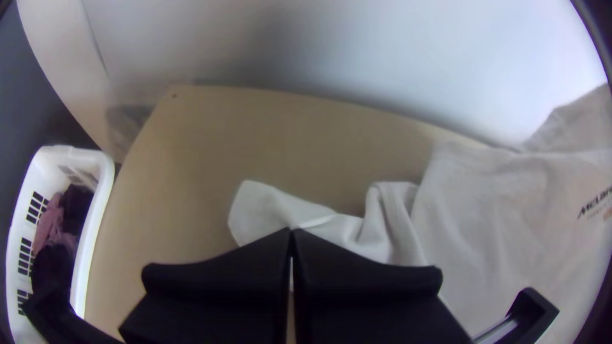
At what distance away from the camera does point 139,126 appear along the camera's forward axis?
25.47 inches

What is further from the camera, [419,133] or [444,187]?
[419,133]

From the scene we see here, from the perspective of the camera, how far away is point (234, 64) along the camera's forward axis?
39.5 centimetres

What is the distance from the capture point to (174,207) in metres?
0.209

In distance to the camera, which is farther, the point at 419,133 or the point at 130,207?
the point at 419,133

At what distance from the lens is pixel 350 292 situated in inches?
1.65

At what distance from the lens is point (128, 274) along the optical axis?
0.169 m

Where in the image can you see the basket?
(88, 248)

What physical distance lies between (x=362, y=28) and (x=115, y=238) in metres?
0.459

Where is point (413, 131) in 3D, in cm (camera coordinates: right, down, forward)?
(17.7, -6.4, 27.7)

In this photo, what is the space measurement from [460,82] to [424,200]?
0.989 ft

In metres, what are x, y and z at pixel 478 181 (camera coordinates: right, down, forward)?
(0.257, 0.007, 0.219)

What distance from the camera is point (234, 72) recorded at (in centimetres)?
41.3

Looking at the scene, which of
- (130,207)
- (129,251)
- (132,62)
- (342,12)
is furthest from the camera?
(132,62)

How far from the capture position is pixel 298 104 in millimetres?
287

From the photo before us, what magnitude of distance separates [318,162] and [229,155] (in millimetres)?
101

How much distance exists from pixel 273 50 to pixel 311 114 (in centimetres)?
18.2

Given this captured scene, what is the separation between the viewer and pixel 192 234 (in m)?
0.197
